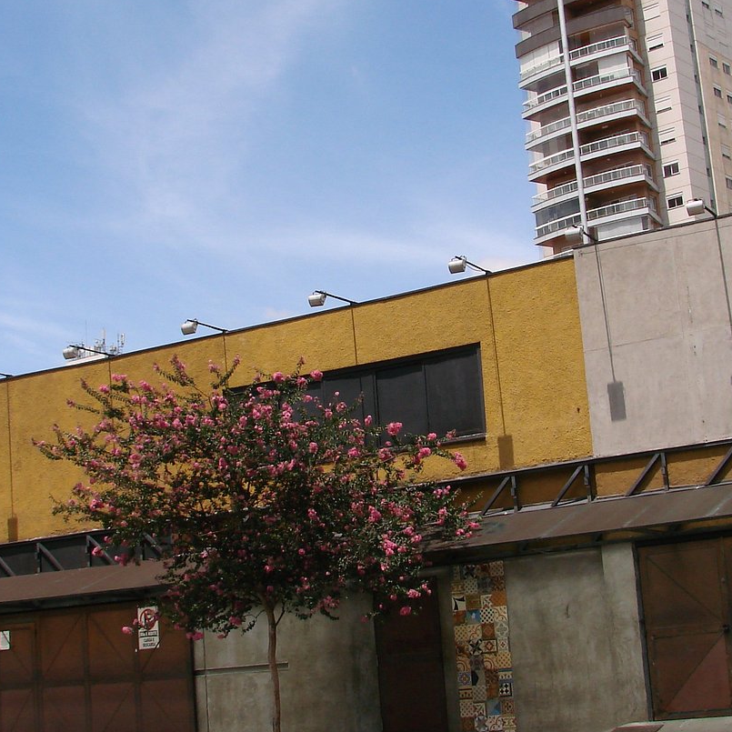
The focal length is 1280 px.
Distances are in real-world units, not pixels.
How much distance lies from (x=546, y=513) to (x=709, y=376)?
3200mm

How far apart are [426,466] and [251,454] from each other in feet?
13.7

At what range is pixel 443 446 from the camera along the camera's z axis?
2018 cm

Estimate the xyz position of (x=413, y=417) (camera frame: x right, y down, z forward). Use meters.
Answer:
(0.80, 0.87, 21.66)

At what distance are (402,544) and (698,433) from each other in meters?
4.78

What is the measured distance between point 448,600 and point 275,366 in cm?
547

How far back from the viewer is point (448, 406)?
21.3 metres

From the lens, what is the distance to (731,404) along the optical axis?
61.6ft

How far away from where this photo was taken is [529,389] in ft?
67.1

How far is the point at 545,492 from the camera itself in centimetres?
2012

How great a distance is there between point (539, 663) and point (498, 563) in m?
1.61

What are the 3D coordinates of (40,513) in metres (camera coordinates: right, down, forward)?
(-6.24, 2.82, 24.78)

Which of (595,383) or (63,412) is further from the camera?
(63,412)

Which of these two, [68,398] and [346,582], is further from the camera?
[68,398]

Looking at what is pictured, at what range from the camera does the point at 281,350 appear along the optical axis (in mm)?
23054

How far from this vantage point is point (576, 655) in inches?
749

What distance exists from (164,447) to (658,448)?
733cm

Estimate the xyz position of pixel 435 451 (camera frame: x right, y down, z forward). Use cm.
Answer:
(104, 129, 1933)

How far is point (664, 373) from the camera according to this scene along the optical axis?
63.6ft

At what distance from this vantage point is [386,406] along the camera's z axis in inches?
865
